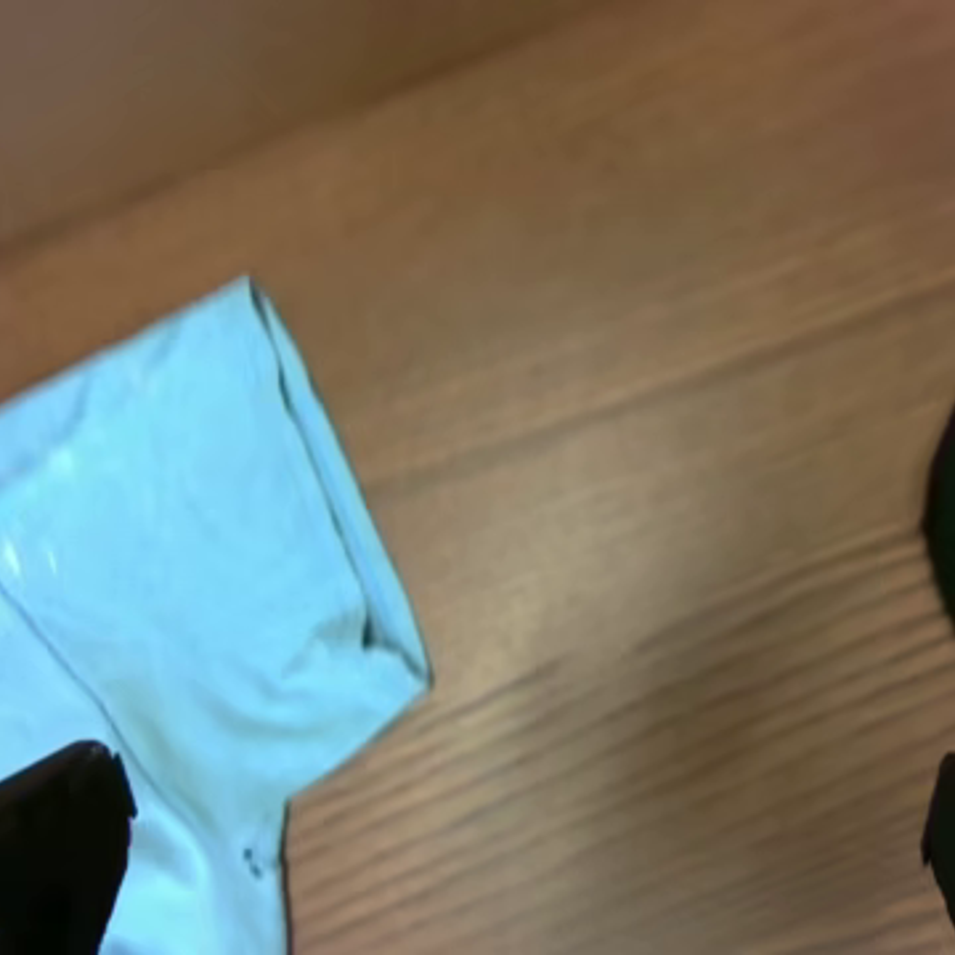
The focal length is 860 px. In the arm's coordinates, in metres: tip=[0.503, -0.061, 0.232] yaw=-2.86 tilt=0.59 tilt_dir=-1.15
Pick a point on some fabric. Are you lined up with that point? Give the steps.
Fabric: pixel (115, 582)
Where the gripper would land: (589, 661)
Offset right in the image ≈ -0.196 m
Offset up in the image ≈ 0.029 m
Image right, in the arm's axes = (cos(yaw), sin(yaw)) = (cos(-2.86), sin(-2.86)) = (-0.961, -0.278)
Image up, in the arm's axes = (-sin(yaw), cos(yaw)) = (0.278, -0.961)
Move = offset right × image right + offset up × image up = -0.196 × (-0.961, -0.278) + 0.029 × (0.278, -0.961) = (0.196, 0.027) m
Goal = tip + move = (0.503, -0.061) + (0.196, 0.027) = (0.699, -0.034) m
Length of the move = √(0.196² + 0.027²) = 0.198 m
Lined up (within 0.02 m)? 0.198 ≥ 0.02, so no
